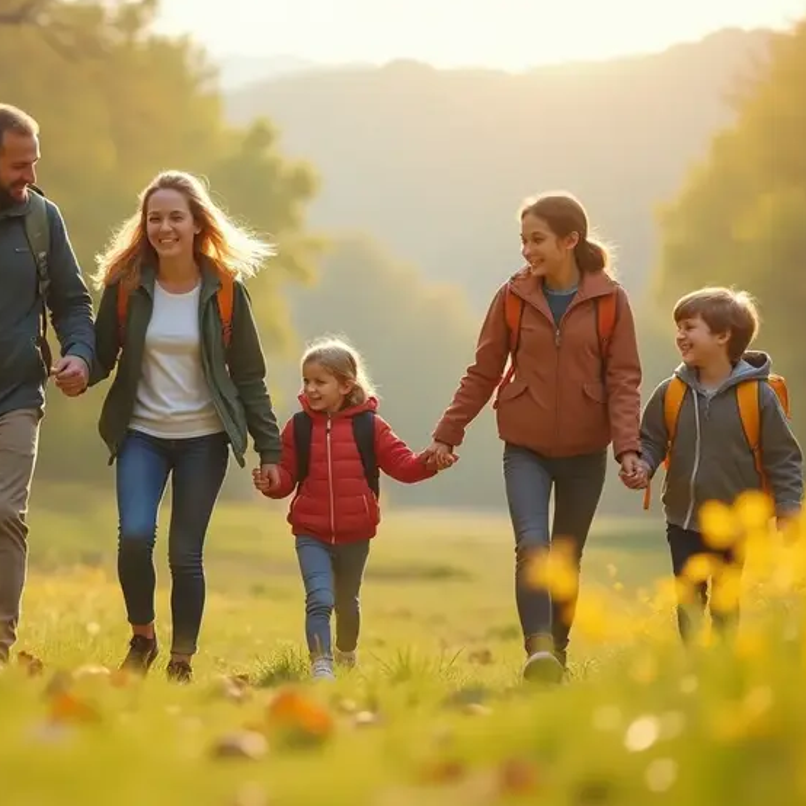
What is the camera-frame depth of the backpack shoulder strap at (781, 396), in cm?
715.2
